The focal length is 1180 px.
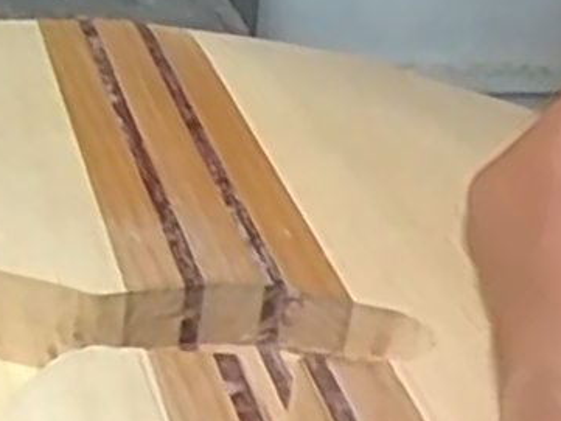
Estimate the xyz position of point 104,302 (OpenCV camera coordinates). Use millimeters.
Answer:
(-43, 23, 291)

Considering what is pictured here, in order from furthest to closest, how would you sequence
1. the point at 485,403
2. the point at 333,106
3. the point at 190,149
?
the point at 333,106 > the point at 190,149 > the point at 485,403

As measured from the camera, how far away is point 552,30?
1061mm

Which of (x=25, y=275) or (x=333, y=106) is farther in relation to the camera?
(x=333, y=106)

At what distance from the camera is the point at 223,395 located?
26.5 centimetres

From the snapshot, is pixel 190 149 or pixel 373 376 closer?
pixel 373 376

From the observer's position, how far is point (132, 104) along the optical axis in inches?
14.89

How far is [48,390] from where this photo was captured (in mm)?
260

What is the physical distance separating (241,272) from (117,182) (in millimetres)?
52

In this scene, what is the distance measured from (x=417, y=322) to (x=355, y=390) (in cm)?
3.6

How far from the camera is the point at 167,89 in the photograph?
0.393 meters

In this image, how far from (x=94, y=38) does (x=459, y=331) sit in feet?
0.608

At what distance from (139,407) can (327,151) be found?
0.457ft

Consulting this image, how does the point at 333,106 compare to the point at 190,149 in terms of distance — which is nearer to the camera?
the point at 190,149

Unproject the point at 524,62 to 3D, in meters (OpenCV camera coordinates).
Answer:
(0.217, -0.133, 1.076)

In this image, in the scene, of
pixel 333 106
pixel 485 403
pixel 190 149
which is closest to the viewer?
pixel 485 403

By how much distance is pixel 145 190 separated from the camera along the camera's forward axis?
33.4cm

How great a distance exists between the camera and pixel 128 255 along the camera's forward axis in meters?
0.305

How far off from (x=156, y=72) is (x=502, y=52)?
70.5cm

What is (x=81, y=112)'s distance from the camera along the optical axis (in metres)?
0.366

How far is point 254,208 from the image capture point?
1.093ft

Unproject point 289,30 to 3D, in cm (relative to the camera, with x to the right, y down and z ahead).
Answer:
(0.8, -14.5, 95.1)
